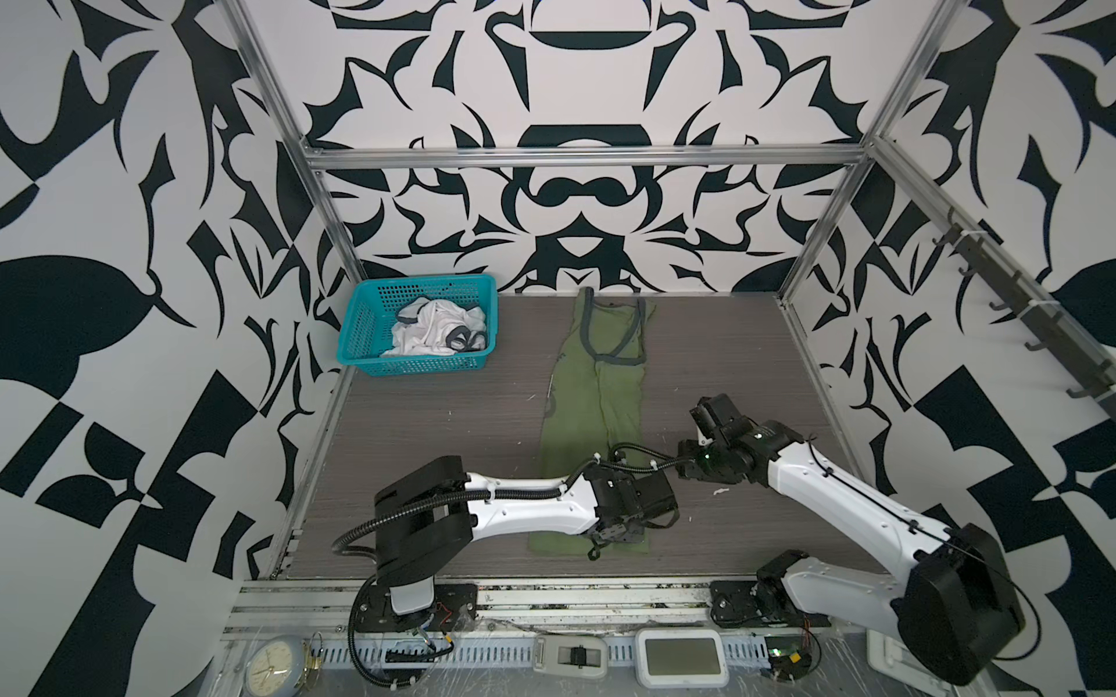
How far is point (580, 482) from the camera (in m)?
0.563
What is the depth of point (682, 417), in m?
1.000
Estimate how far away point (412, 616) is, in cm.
63.7
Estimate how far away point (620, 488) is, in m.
0.628
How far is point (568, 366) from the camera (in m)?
1.072
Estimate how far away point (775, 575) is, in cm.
65.4
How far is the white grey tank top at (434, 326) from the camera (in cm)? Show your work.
Endpoints: (434, 296), (434, 356)
Physical size ~ 13.9 cm
Size in the image = 356 - 296 = 60 px
Focal length ~ 440 px
Depth = focal length * physical size / size in the image = 440 * 13.9 / 60 = 101.9 cm
